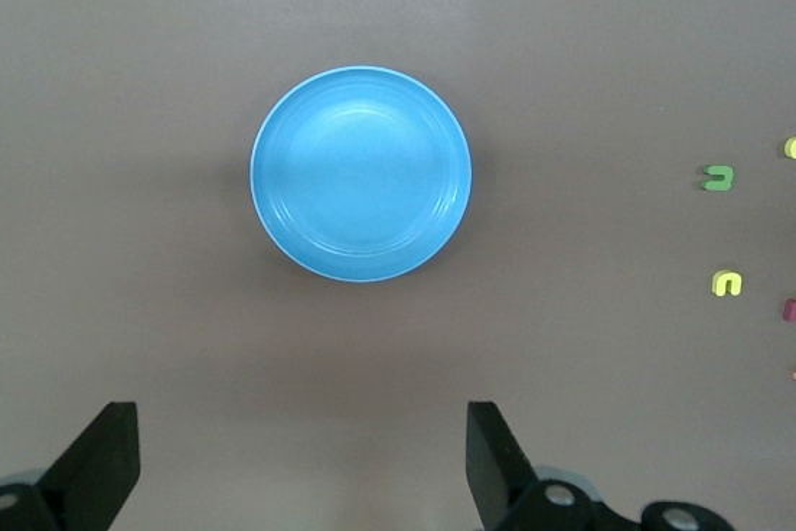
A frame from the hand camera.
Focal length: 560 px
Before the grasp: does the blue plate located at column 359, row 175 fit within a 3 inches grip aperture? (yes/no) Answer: No
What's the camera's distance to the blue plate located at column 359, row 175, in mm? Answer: Approximately 517 millimetres.
